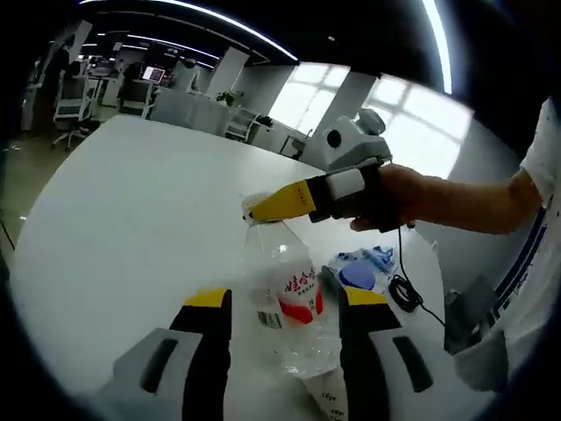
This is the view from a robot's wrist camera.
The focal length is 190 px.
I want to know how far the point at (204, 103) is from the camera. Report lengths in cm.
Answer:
81.3 cm
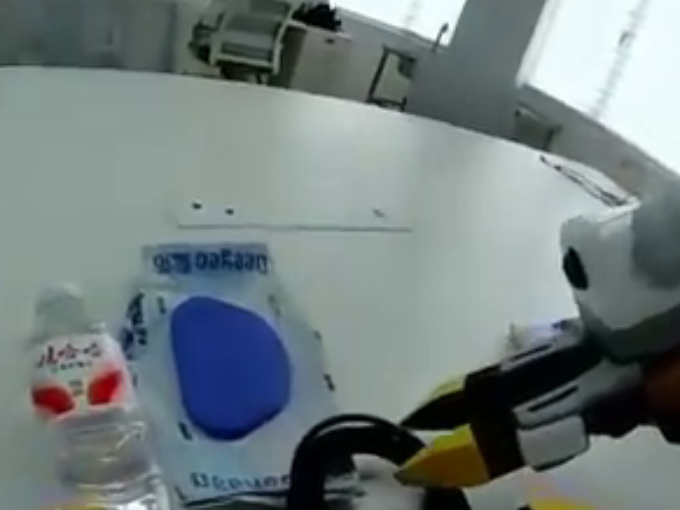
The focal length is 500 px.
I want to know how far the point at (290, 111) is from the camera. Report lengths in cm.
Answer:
90.8 cm
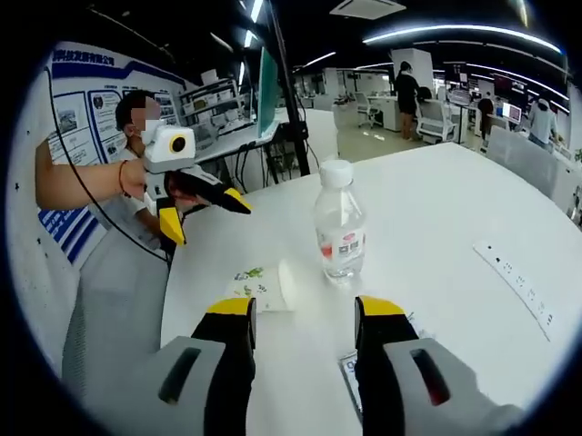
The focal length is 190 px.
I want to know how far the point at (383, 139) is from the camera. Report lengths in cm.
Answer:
324.3 cm
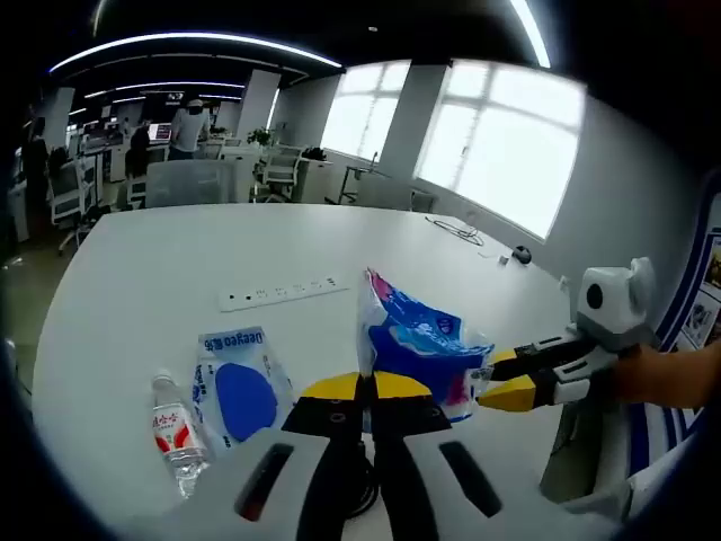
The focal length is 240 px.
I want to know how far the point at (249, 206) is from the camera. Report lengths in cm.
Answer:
81.9 cm
